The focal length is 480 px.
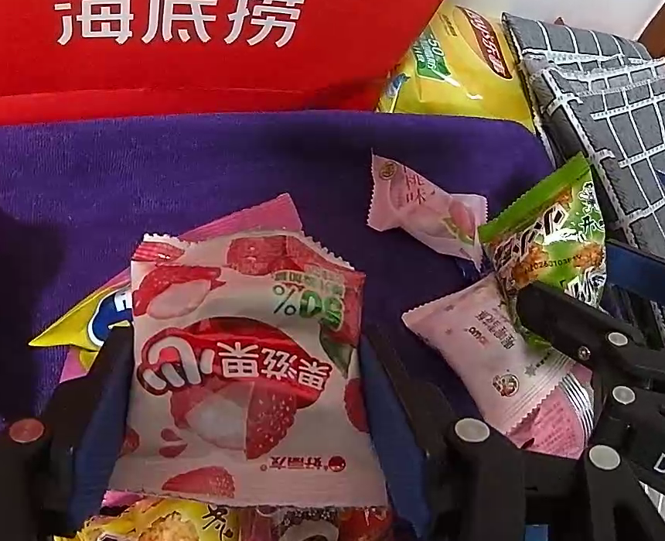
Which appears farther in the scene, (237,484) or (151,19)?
(151,19)

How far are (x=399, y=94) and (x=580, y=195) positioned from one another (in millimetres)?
116

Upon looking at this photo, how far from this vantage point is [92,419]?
0.076 m

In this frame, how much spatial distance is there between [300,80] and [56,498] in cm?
18.6

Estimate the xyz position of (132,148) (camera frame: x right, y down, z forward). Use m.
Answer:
(-0.086, -0.052, 0.187)

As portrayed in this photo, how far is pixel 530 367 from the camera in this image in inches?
7.15

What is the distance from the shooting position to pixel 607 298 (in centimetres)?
24.1

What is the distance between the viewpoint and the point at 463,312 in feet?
0.681

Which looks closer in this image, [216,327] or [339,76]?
[216,327]

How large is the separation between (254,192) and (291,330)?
125 millimetres

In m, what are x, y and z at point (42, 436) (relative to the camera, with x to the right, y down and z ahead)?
(-0.049, 0.031, 0.069)

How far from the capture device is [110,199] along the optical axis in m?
0.192

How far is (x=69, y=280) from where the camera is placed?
17.5 centimetres

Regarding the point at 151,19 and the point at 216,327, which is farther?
the point at 151,19

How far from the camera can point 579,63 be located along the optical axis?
0.315 m

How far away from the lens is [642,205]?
313 millimetres

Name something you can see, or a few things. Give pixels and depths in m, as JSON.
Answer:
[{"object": "purple cloth", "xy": [67, 176], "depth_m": 0.180}]

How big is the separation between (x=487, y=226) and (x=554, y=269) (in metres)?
0.048
